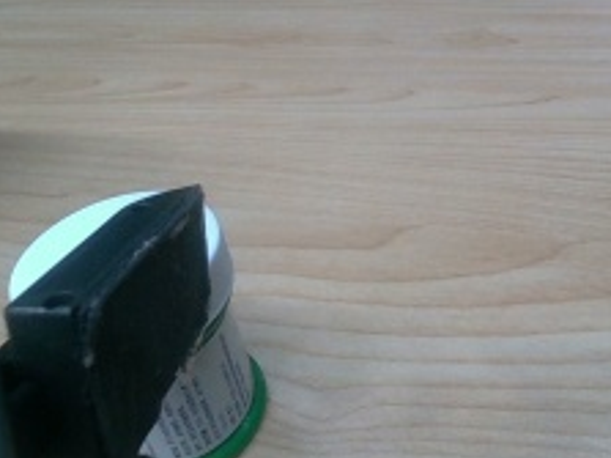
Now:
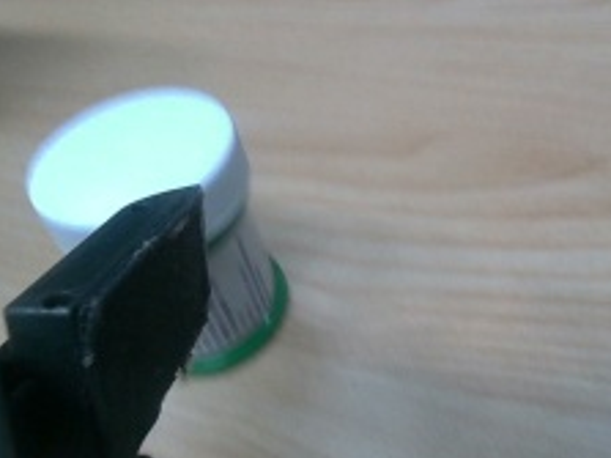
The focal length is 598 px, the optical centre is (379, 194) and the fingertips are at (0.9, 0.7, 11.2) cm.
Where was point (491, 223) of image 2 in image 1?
[465, 312]
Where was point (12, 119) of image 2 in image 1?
out of view
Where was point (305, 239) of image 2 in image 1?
[282, 336]
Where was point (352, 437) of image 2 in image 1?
out of view
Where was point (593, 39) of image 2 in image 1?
[545, 133]
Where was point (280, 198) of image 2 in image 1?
[256, 296]
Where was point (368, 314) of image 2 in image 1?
[349, 408]
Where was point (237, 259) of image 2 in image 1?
[219, 354]
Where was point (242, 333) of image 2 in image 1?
[221, 434]
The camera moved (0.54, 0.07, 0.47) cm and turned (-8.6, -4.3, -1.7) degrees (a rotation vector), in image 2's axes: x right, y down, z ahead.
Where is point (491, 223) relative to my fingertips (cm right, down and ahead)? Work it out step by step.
In image 1: (465, 312)
Lens distortion: small
Without the rotation = (465, 312) rotated by (8.6, 4.3, 1.7) degrees = (507, 225)
Parallax in x = 507 - 491 = 16 px
Pixels from centre = 507 - 379 = 128 px
Depth = (focal length * move right - pixels from centre * move ahead) / parallax = (598 * 0.54 - 128 * 0.47) / 16 = (322.92 - 60.16) / 16 = 262.76 / 16 = 16.4 cm
Right of the camera = (x - centre x) * depth / focal length = (491 - 379) * 16.4 / 598 = 3.1 cm
Down from the camera = (y - centre y) * depth / focal length = (223 - 194) * 16.4 / 598 = 0.8 cm
Offset = (right, down, depth) - fingertips = (3.1, 0.8, 16.4) - (0.9, 0.7, 11.2) = (2.2, 0.1, 5.2) cm
Between the fingers? no
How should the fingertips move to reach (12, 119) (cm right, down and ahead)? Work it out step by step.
In image 1: out of view, so can't triangulate
Depth by eye: about 22.7 cm
Right of the camera: about -14.1 cm
Down from the camera: about -2.9 cm
Offset = (right, down, depth) - fingertips = (-14.1, -2.9, 22.7) - (0.9, 0.7, 11.2) = (-15.0, -3.6, 11.5) cm
Between the fingers? no
